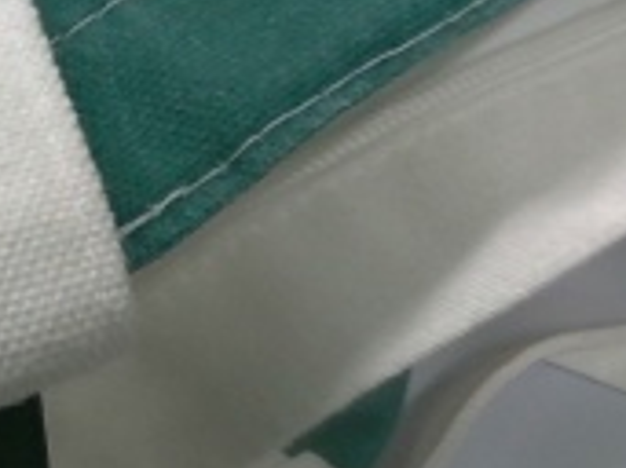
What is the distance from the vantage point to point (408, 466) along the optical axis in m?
0.169

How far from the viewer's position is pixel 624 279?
0.665 feet

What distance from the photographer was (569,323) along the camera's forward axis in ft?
0.635

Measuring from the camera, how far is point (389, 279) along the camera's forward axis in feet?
0.403

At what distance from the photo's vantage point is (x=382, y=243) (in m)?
0.124

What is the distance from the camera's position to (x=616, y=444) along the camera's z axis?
0.575 feet
